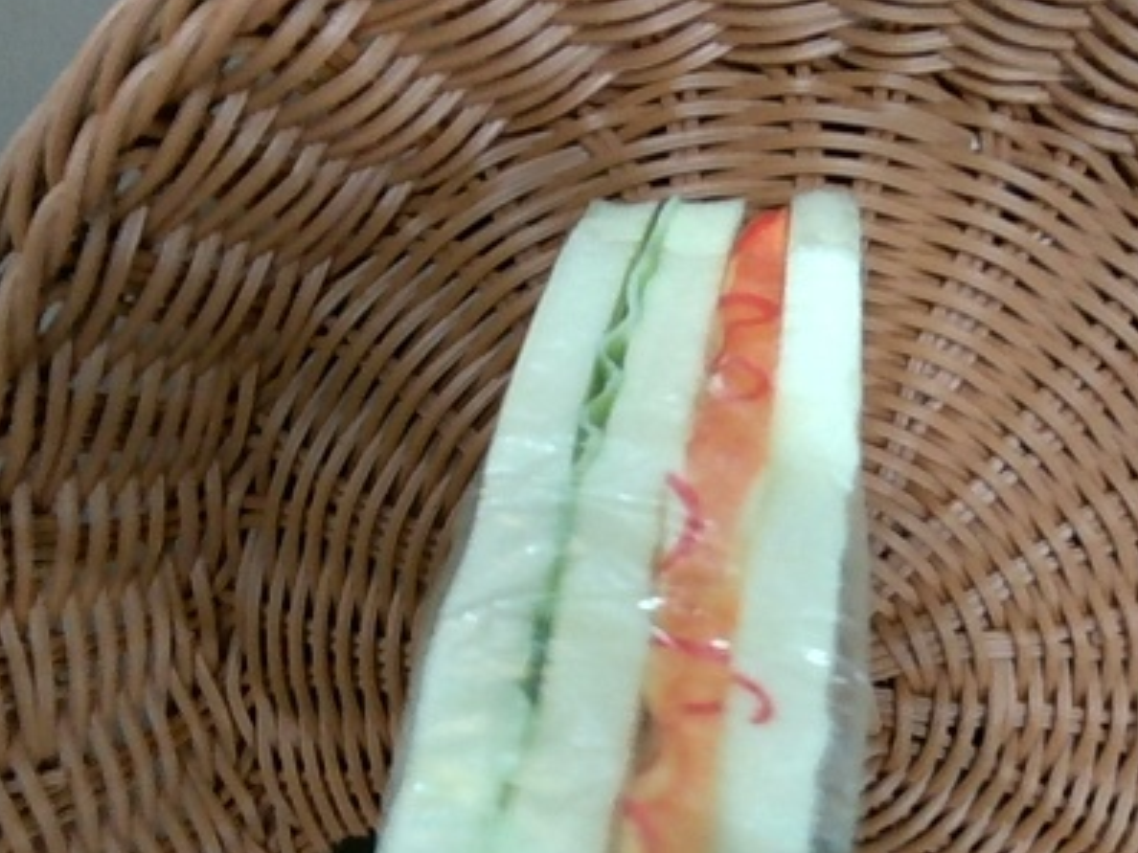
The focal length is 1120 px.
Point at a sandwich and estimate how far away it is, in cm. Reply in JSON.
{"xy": [639, 693], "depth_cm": 13.4}
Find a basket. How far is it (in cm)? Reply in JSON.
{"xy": [1127, 400], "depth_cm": 20.0}
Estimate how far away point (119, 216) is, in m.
0.168
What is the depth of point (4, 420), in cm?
17.5
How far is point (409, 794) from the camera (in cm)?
13.0
